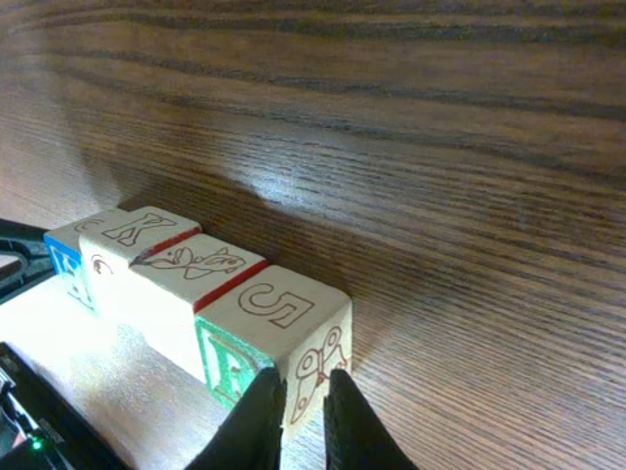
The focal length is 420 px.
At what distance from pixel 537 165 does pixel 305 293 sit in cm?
6.3

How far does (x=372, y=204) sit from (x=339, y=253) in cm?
1.8

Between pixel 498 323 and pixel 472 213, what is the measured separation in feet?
0.082

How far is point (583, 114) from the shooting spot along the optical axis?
0.067m

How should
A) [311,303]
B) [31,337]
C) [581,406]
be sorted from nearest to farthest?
[581,406] < [311,303] < [31,337]

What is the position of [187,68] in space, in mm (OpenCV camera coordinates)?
(-36, -47, 119)

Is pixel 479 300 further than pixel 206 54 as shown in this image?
No

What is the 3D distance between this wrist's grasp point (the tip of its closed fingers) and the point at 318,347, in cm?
1.2

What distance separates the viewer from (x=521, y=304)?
86 millimetres

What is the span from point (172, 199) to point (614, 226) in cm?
12.8

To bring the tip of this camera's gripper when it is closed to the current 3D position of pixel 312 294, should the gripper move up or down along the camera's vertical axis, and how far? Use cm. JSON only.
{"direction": "up", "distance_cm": 1.9}

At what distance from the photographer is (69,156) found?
0.189 m

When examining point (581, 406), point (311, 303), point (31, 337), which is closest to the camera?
point (581, 406)

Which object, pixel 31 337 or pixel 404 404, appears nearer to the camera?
pixel 404 404

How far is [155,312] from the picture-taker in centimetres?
12.0

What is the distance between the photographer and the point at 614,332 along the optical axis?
7.7 centimetres

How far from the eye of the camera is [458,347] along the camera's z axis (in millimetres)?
100

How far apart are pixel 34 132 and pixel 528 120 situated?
221 millimetres

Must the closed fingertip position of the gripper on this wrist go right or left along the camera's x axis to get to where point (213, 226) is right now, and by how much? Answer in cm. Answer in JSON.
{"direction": "left", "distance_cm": 3.1}

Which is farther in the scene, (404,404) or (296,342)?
(404,404)

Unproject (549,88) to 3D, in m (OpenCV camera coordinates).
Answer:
(0.038, -0.024, 0.069)

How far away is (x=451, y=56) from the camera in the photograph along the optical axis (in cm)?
7.6

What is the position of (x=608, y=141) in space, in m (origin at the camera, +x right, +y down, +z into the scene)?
(0.046, -0.015, 0.067)

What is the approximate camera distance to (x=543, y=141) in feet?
0.237

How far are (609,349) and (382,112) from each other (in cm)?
6.2

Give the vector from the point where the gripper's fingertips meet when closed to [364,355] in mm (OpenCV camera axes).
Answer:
(17, 0, 25)

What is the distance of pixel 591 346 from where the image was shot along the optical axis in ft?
0.265
